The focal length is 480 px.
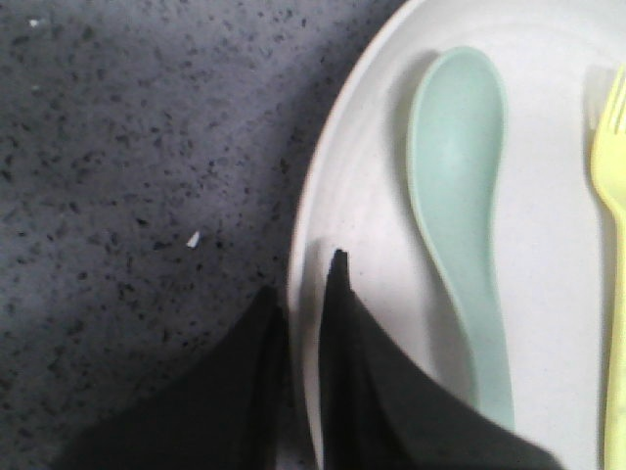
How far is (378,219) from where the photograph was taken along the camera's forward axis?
0.486ft

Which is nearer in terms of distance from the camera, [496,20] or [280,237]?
[280,237]

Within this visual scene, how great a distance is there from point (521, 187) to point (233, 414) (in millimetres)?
142

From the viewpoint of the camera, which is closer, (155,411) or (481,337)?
(155,411)

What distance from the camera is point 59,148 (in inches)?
4.74

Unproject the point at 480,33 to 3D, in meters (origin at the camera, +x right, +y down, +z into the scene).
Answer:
(0.056, -0.060, 0.163)

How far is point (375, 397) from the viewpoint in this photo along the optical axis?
2.91 inches

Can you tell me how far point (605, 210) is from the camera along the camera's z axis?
0.19 m

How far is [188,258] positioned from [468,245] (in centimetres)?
8.5

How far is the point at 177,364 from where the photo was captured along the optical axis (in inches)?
5.02

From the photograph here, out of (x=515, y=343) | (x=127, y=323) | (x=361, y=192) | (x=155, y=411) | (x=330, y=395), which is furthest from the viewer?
(x=515, y=343)

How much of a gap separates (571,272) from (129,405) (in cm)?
15.7

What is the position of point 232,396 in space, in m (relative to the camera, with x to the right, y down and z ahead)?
(-0.012, 0.027, 0.071)

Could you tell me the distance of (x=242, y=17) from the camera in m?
0.14

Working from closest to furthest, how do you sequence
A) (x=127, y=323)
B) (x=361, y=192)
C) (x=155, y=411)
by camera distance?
(x=155, y=411)
(x=127, y=323)
(x=361, y=192)

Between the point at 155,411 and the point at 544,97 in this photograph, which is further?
the point at 544,97

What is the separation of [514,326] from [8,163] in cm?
16.2

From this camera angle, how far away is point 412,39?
0.14 metres

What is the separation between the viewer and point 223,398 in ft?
0.23

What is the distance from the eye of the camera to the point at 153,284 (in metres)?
0.13

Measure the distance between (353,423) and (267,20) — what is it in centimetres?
11.5

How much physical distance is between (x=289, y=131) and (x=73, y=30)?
0.06 m

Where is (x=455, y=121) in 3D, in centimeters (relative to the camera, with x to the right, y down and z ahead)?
(4.2, -2.7, 14.3)
